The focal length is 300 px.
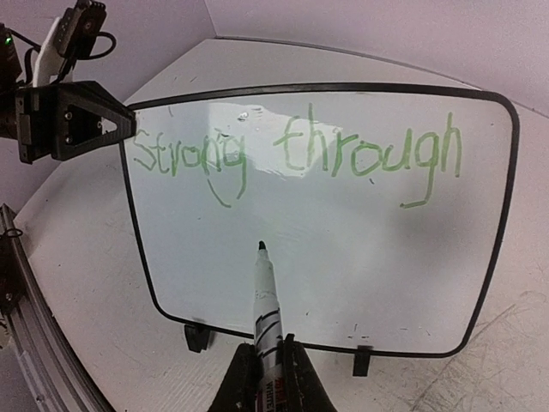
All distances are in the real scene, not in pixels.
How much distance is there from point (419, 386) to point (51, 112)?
16.21 inches

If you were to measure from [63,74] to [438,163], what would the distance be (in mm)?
308

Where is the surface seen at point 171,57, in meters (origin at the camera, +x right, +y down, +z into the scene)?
(-0.269, -0.412, 0.719)

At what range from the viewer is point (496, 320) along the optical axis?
0.733ft

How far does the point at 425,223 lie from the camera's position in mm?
175

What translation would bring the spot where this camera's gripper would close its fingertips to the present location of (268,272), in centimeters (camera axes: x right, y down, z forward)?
(-0.2, -2.4, 2.8)

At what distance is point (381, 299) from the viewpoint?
0.207 m

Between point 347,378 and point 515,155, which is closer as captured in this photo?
point 515,155

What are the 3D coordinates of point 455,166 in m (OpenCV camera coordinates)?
(0.114, -0.025, 0.155)

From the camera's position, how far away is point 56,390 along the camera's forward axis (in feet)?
0.867

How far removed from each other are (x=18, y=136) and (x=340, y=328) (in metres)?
0.324

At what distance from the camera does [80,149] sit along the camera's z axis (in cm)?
21.9

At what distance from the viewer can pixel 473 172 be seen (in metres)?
0.151

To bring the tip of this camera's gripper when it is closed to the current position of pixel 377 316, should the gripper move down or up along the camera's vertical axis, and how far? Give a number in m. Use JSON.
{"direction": "down", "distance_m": 0.035}

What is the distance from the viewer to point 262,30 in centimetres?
67.8

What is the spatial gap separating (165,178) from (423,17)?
527 mm

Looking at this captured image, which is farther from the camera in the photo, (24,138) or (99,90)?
(99,90)

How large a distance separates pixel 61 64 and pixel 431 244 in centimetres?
33.3

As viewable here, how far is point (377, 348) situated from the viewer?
0.732 feet

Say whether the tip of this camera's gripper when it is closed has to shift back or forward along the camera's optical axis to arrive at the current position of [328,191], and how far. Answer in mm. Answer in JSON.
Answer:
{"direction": "forward", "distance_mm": 97}

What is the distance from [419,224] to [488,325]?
0.556ft

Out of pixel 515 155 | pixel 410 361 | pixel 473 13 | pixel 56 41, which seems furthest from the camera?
pixel 473 13

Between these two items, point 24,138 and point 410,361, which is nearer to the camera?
point 24,138

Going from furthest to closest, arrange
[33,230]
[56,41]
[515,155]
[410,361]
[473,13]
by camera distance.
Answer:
[33,230], [473,13], [410,361], [56,41], [515,155]

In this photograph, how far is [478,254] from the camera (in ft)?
0.551

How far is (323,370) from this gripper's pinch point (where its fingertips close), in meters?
0.193

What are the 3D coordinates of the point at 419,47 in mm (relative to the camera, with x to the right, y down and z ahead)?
(296, -312, 471)
